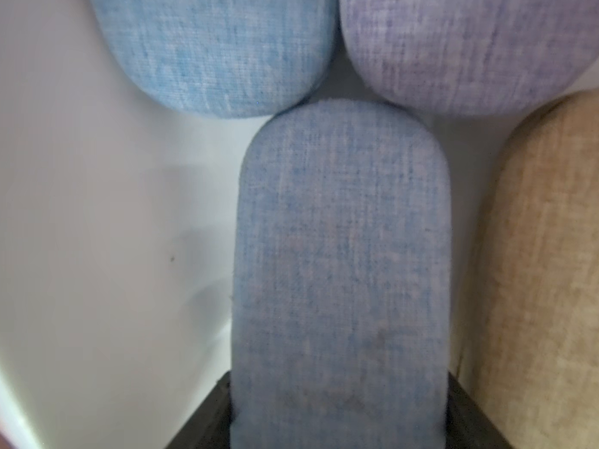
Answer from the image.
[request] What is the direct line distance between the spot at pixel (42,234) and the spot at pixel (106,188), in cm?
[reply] 1.7 cm.
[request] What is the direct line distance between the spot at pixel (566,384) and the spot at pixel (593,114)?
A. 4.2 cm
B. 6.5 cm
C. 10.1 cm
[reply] B. 6.5 cm
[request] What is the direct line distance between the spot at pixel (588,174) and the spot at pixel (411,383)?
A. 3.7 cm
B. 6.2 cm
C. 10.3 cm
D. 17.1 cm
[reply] B. 6.2 cm
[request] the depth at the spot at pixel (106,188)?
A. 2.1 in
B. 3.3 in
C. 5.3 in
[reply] B. 3.3 in
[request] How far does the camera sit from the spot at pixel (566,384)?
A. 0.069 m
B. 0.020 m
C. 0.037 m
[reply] A. 0.069 m
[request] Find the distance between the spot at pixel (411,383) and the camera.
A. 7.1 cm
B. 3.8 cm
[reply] A. 7.1 cm
